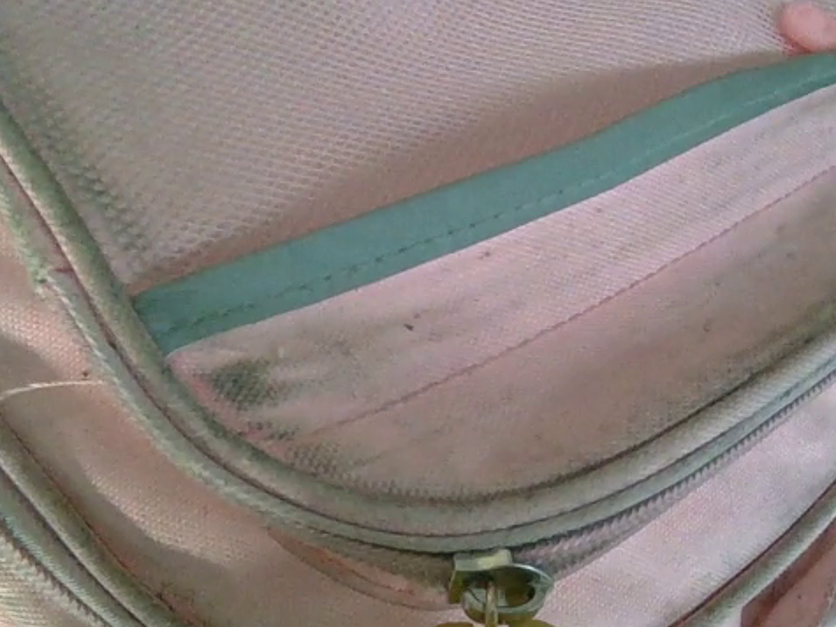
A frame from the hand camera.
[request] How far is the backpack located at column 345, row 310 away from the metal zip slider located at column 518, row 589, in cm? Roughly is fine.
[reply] About 4 cm.
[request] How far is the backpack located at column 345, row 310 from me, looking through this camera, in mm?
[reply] Depth: 96 mm.
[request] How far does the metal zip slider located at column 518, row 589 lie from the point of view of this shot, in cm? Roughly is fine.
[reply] I'd say 9 cm.
